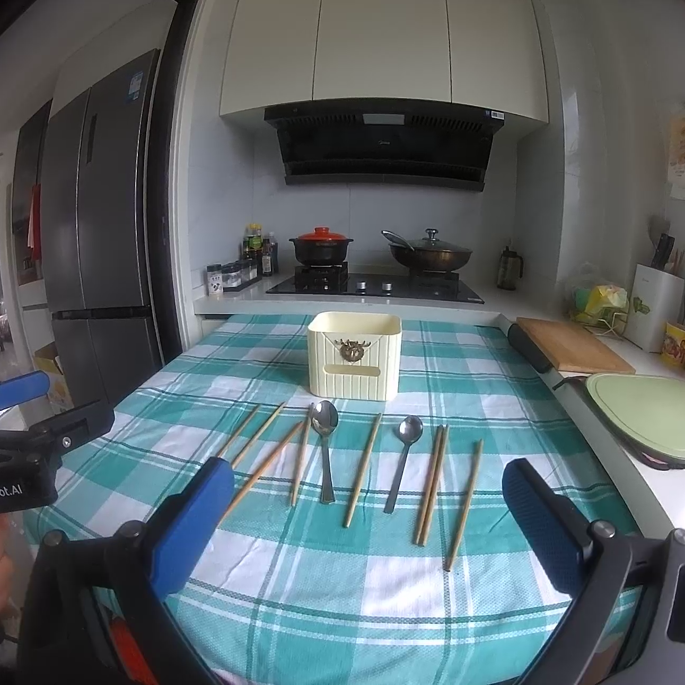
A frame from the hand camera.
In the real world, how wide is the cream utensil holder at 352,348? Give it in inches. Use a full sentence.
The real-world width of the cream utensil holder at 352,348 is close to 6.3 in.
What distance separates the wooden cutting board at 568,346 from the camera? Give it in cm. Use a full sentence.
The wooden cutting board at 568,346 sits 64.6 cm from the camera.
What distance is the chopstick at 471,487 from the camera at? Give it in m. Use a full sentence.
Looking through the camera, the chopstick at 471,487 is about 0.383 m away.
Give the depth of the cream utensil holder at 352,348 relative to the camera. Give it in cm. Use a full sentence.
The depth of the cream utensil holder at 352,348 is 54.5 cm.
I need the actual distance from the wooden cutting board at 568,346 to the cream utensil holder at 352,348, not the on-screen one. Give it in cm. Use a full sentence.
Measured in 3D, the distance from the wooden cutting board at 568,346 to the cream utensil holder at 352,348 is 49.6 cm.
